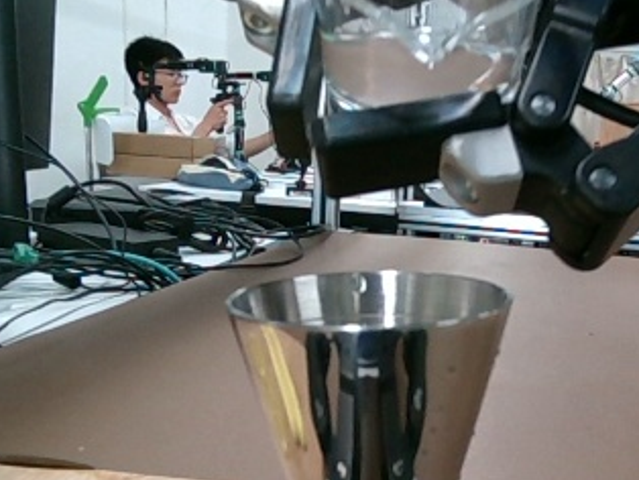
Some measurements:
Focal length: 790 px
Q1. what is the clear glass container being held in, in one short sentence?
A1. the clear container is in the black gripper's jaws.

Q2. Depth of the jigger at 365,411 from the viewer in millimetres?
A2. 113 mm.

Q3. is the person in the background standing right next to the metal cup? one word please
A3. no

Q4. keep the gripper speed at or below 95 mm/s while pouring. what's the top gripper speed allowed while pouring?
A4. 95 mm/s

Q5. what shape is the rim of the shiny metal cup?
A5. round

